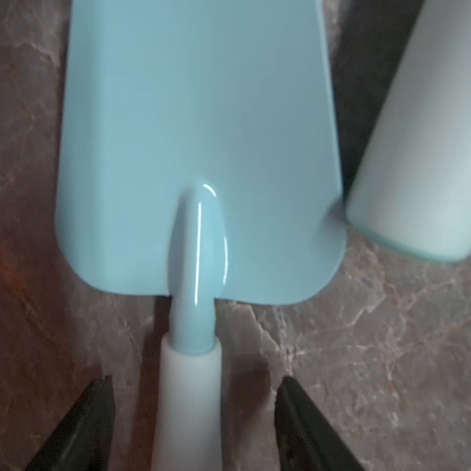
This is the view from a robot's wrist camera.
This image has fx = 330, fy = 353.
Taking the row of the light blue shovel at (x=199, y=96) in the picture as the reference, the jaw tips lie below it.
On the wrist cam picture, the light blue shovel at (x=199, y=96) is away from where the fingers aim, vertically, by 74 mm up.
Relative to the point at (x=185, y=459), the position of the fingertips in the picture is higher.
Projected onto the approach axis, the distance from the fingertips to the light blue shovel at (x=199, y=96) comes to 23 mm.
